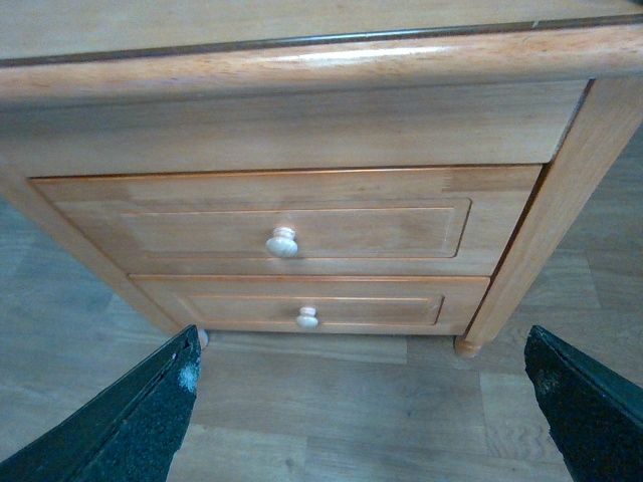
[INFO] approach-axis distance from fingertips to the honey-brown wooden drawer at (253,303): 287mm.
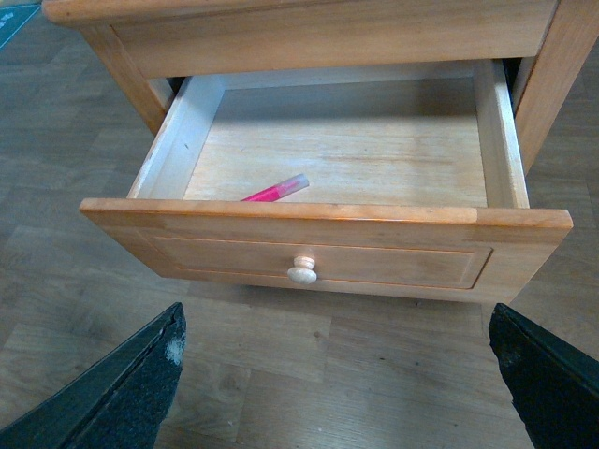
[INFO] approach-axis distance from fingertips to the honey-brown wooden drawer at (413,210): 150mm.
